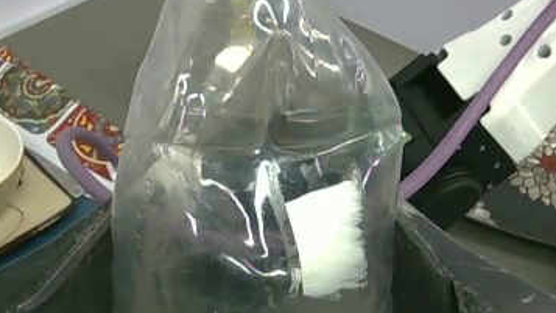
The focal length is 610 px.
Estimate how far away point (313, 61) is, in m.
0.108
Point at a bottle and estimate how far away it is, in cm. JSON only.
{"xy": [259, 181], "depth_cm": 10.3}
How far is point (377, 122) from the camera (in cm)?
11.2
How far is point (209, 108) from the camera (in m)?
0.104
